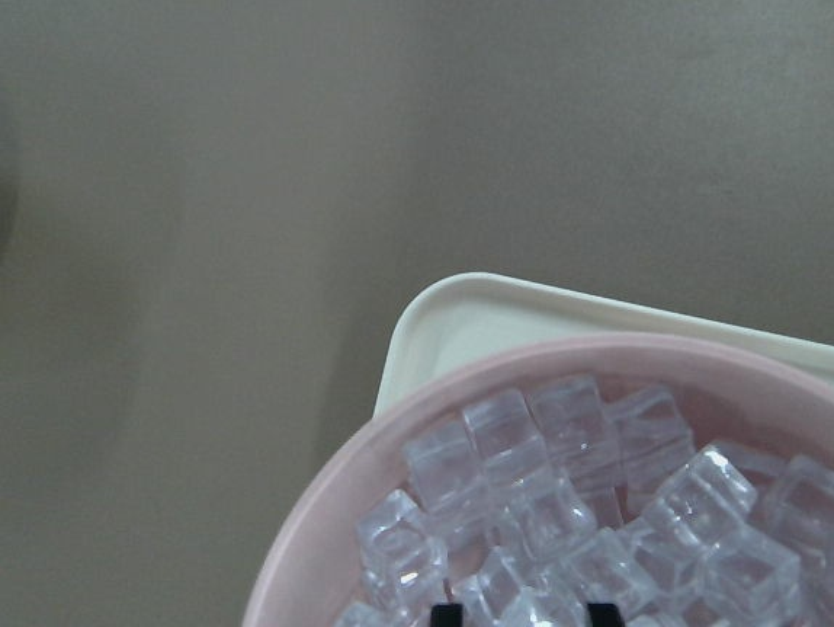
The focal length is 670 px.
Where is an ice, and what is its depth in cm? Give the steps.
Location: (750, 572)
Endpoints: (705, 576), (799, 576)
Size in the image = 799 - 705 = 94 px
Real size ≈ 2.6 cm
Depth = focal length * real size / size in the image = 670 * 2.6 / 94 = 18.5 cm
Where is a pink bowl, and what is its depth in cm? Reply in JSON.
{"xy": [747, 397], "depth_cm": 19.2}
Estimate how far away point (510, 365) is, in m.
0.194
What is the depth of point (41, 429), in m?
0.298
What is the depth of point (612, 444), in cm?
20.8
